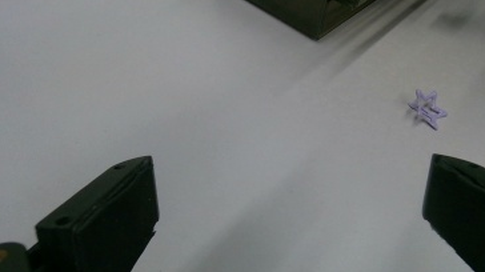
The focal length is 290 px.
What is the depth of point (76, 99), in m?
0.191
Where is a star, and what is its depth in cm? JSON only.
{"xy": [428, 110], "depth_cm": 20.3}
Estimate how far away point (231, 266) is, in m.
0.139
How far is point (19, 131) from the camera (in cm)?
17.5
